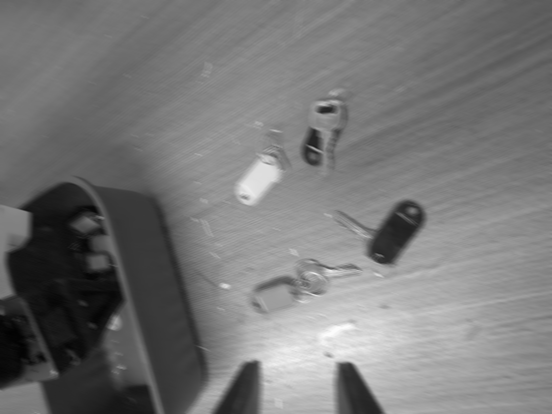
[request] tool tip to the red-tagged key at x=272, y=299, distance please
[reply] About 5.4 inches from the red-tagged key at x=272, y=299.
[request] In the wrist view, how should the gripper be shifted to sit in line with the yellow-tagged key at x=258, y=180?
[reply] Adjust 1.7 inches to the left and 0.9 inches up.
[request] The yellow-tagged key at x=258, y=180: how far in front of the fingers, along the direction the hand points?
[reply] Around 6.0 inches forward.
